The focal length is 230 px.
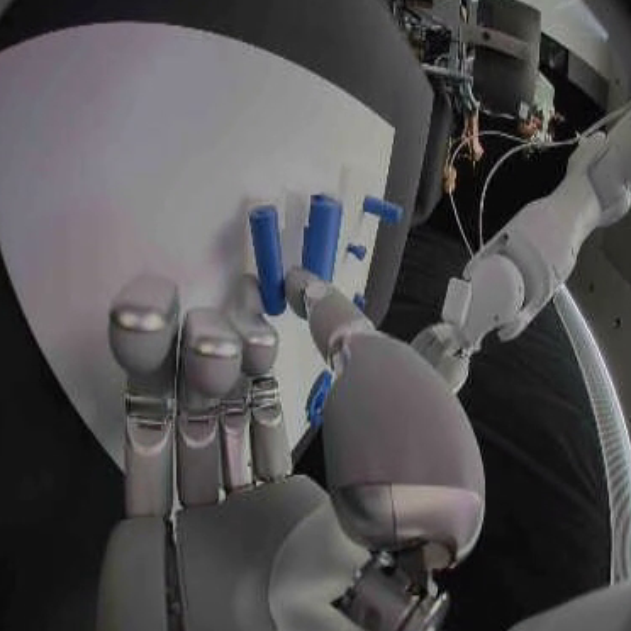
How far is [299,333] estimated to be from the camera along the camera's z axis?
0.736 ft

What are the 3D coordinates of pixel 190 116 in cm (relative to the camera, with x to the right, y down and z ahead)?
(-5.3, -7.4, 7.9)

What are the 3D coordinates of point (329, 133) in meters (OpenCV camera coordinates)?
(0.014, -0.117, 0.164)

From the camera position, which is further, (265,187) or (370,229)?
(370,229)

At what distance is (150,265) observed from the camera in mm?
87

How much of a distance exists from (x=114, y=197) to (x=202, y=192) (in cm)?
4.3

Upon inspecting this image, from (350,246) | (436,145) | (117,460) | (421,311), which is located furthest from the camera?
(421,311)

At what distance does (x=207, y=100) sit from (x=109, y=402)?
0.131m

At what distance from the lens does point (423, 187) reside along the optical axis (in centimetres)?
128.6

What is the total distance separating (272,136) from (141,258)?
0.302ft

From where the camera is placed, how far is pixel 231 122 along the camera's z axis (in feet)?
0.319

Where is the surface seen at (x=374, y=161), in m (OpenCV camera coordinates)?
(0.072, -0.148, 0.251)

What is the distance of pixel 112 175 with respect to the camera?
61 mm

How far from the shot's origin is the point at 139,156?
6.8 centimetres

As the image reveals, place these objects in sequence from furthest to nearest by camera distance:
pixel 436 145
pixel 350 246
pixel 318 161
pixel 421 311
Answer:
pixel 421 311
pixel 436 145
pixel 350 246
pixel 318 161

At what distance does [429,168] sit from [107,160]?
4.992 ft

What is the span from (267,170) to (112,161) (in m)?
0.086

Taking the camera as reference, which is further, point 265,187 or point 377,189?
point 377,189

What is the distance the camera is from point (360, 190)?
24.0 cm

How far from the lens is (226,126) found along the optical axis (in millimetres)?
96

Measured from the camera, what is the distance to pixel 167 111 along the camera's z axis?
0.228 feet

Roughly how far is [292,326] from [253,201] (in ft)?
0.337

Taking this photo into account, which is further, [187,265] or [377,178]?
[377,178]
